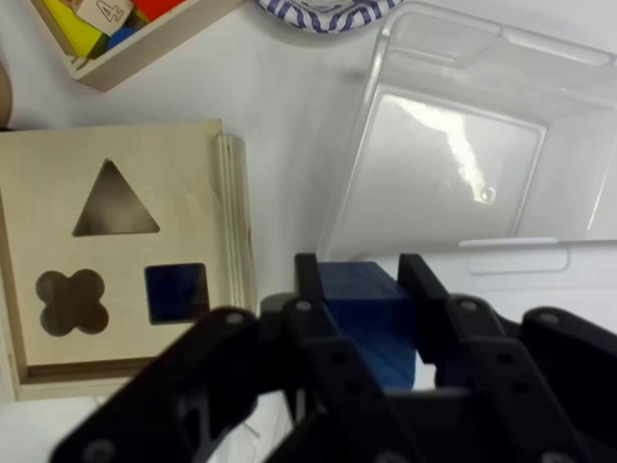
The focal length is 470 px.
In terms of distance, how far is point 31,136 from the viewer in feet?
0.789

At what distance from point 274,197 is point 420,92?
145mm

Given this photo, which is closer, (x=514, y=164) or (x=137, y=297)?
(x=137, y=297)

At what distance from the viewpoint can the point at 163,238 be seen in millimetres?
258

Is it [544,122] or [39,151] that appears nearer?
[39,151]

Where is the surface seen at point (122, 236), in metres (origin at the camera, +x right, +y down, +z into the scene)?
(-0.104, 0.003, 0.255)

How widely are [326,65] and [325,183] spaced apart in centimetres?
9.3

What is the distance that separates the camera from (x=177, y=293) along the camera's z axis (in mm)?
265

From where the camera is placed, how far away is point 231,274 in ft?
0.850

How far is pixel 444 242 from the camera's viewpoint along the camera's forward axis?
414 mm

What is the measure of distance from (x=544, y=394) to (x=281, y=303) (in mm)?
70

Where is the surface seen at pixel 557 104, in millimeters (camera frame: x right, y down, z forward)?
(193, -99, 386)

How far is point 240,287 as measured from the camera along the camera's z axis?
0.261 m

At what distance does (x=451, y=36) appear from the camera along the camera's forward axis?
288 millimetres

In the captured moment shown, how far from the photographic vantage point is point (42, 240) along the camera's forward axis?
0.250 m

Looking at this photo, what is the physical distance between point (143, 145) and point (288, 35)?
17.8 cm

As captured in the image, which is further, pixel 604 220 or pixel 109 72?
pixel 604 220
